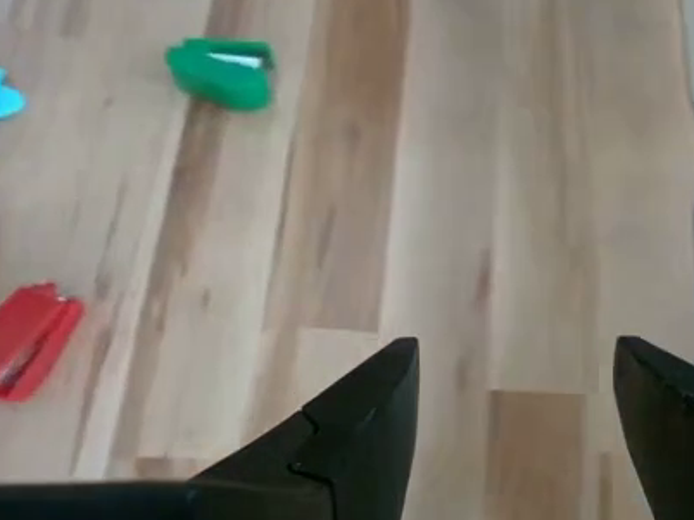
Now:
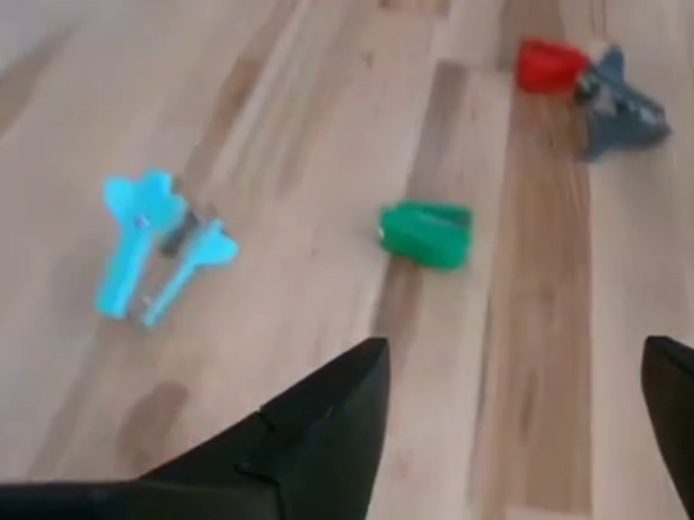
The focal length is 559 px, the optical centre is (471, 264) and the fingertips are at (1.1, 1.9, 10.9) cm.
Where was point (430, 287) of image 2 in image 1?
[232, 129]
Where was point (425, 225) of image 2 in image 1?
[221, 67]
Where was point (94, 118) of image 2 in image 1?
out of view
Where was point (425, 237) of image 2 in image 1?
[221, 80]
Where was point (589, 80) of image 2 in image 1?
out of view
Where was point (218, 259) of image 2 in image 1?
[4, 112]
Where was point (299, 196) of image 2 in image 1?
[89, 35]
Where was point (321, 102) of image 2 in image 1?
out of view
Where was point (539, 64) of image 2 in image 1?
out of view
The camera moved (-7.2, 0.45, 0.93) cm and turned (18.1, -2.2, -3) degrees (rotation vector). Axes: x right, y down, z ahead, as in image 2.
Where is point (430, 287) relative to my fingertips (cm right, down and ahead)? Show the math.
In image 1: (232, 129)
Lens distortion: small
Corrected for the turn = (232, 129) rotated by (-18.1, 2.2, 3) degrees = (266, 298)
Parallax in x = 266 - 430 = -164 px
Pixels from centre = 266 - 471 = -205 px
Depth = (focal length · move right - pixels from centre · move ahead) / parallax = (559 · (-7.2) - (-205) · 0.93) / (-164) = (-4024.8 - (-190.65)) / (-164) = -3834.15 / (-164) = 23.4 cm
Right of the camera = (x - centre x) · depth / focal length = (430 - 471) · 23.4 / 559 = -1.7 cm
Down from the camera = (y - centre y) · depth / focal length = (287 - 264) · 23.4 / 559 = 1.0 cm
From the fingertips = (right, down, depth) - fingertips = (-1.7, 1.0, 23.4) - (1.1, 1.9, 10.9) = (-2.8, -0.9, 12.5) cm
Would the fingertips close on that exact spot? no
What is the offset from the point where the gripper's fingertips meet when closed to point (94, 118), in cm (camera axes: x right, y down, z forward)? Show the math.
In image 1: out of view, so can't triangulate
Depth ≈ 26.0 cm
Right of the camera ≈ -17.8 cm
Down from the camera ≈ -6.9 cm
From the fingertips = (right, down, depth) - fingertips = (-17.8, -6.9, 26.0) - (1.1, 1.9, 10.9) = (-18.9, -8.8, 15.1) cm
Would the fingertips close on that exact spot? no
